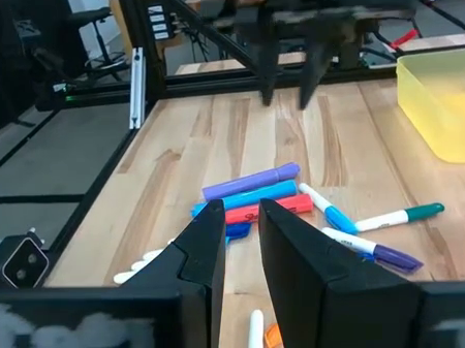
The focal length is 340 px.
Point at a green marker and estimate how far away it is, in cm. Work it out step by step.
Pixel: (401, 217)
Opposite edges: (356, 227), (443, 207)
Apparent span = sqrt((443 - 356)^2 + (227 - 207)^2) = 89 px
True span ≈ 8.8 cm
Distance = focal length * true span / apparent span = 340 * 8.8 / 89 = 33.6 cm
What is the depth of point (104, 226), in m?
0.395
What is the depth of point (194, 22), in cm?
60.2
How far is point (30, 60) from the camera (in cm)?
65.5
